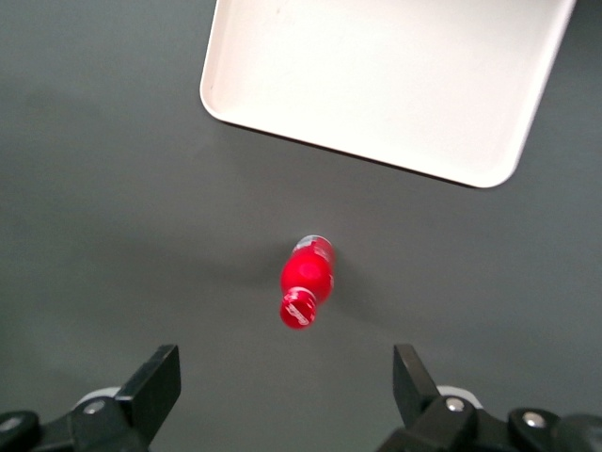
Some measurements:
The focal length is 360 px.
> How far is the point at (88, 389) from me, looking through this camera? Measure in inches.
20.4
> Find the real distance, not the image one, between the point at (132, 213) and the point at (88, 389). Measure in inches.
10.7
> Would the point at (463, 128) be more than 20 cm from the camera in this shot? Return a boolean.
True
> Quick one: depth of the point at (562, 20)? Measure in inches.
15.6
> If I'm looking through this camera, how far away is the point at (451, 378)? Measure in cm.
47.5
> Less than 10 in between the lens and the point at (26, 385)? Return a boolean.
False
